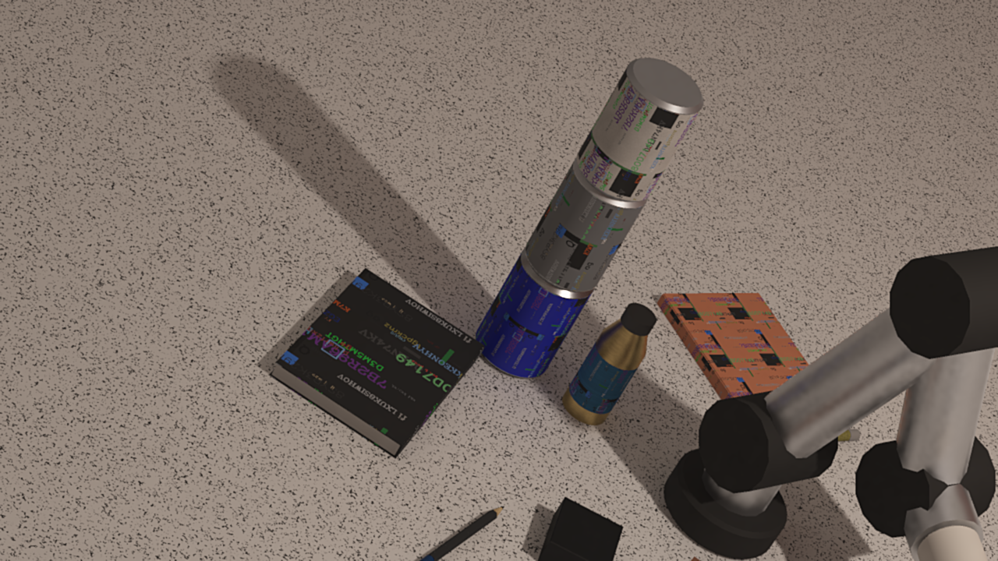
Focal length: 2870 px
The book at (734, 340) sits 2.8 metres from the camera.
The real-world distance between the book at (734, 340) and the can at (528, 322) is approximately 0.3 metres.
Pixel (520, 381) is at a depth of 2.6 metres.
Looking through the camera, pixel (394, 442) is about 2.5 metres away.
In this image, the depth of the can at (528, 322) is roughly 2.6 metres.
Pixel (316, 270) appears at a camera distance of 2.6 metres.
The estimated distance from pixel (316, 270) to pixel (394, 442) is 0.2 metres.
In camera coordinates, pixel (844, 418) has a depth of 2.5 metres.
